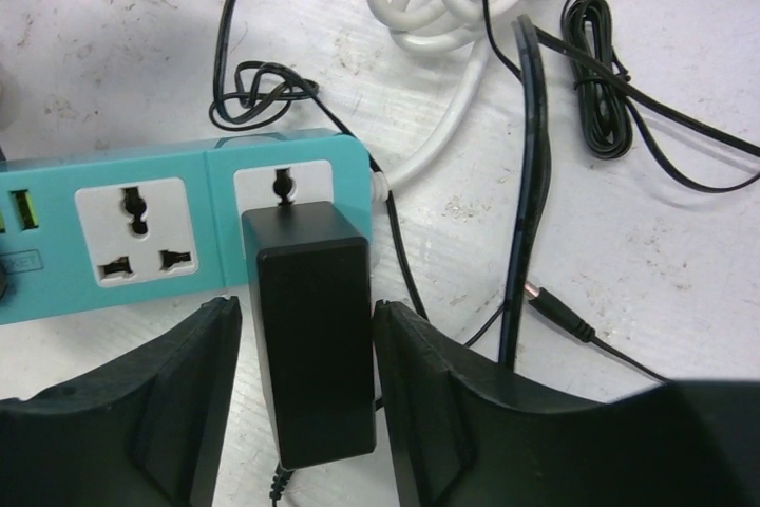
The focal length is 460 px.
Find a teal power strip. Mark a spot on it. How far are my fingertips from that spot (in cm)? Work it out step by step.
Where the fingertips would meet: at (306, 309), depth ≈ 14.9 cm
Teal power strip: at (96, 254), depth ≈ 14.7 cm
Forward = object depth - fingertip depth = 14.7 - 14.9 = -0.2 cm
Right of the fingertips ≈ -6.7 cm
Down from the fingertips ≈ -1.8 cm
Distance = sqrt(forward^2 + right^2 + down^2) = sqrt((-0.2)^2 + (-6.7)^2 + (-1.8)^2) = 6.9 cm
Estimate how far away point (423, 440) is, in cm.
8.4
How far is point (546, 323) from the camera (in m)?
0.18
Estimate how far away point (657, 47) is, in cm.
19.1
